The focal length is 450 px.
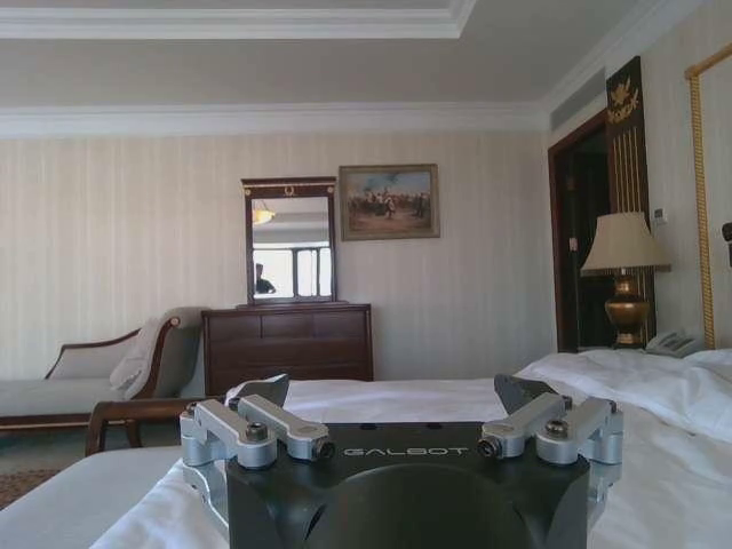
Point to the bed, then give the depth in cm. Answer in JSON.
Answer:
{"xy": [675, 482], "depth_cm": 70.9}

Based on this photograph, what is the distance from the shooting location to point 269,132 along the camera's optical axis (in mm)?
3582

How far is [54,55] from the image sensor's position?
2.74m

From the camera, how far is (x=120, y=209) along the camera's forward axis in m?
3.47

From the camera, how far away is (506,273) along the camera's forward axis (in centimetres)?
367.9

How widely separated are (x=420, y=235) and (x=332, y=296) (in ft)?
2.83

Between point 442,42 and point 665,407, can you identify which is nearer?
point 665,407

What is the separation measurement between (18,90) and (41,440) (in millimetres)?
2444

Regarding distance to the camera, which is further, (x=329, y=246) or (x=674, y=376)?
(x=329, y=246)

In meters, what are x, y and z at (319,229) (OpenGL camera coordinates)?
(-0.382, 0.409, -3.543)

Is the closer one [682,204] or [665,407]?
[665,407]

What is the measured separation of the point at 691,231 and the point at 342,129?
2.49 meters

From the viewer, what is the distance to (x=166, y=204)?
137.80 inches

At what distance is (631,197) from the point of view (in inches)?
104.42

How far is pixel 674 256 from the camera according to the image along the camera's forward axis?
2353 millimetres

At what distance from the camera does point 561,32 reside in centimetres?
273.6

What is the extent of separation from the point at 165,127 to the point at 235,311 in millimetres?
1646

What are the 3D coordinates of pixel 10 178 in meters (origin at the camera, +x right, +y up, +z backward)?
(-2.745, 0.787, -3.424)
